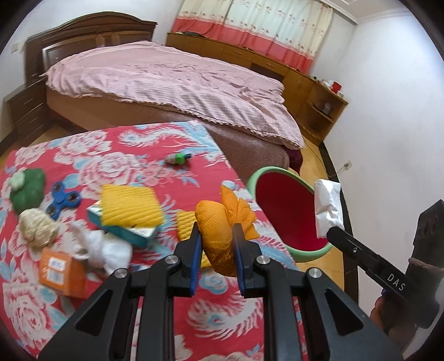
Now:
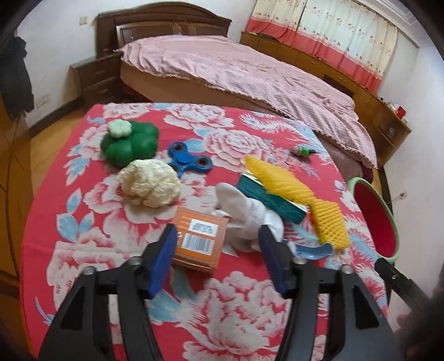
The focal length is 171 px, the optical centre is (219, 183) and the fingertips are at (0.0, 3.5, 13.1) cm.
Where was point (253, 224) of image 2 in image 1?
[93, 256]
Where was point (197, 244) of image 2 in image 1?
[54, 277]
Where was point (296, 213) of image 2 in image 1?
[139, 238]
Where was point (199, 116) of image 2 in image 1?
[81, 147]
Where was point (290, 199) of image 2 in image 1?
[131, 225]
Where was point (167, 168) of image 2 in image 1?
[40, 214]
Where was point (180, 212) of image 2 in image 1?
[44, 252]
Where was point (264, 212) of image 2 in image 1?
[101, 244]
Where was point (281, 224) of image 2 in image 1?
[127, 250]
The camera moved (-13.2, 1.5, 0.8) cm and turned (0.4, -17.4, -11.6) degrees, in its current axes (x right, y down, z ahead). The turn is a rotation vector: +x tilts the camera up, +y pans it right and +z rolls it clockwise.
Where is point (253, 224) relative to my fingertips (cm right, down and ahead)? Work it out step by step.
In image 1: (93, 256)
Lens distortion: too large to triangulate
Depth by eye ≈ 15.7 cm
Right of the camera ≈ 3.2 cm
Down from the camera ≈ 3.9 cm
From the fingertips = (right, down, depth) − fingertips = (3.2, 3.9, 15.7) − (0.0, 3.5, 13.1) = (3.2, 0.4, 2.6) cm
Between the fingers? no
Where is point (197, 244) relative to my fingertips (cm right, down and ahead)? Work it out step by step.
In image 1: (54, 277)
Lens distortion: too large to triangulate
Depth by eye ≈ 12.1 cm
Right of the camera ≈ -1.7 cm
Down from the camera ≈ 4.6 cm
From the fingertips = (right, down, depth) − fingertips = (-1.7, 4.6, 12.1) − (0.0, 3.5, 13.1) = (-1.7, 1.1, -1.0) cm
Between the fingers? yes
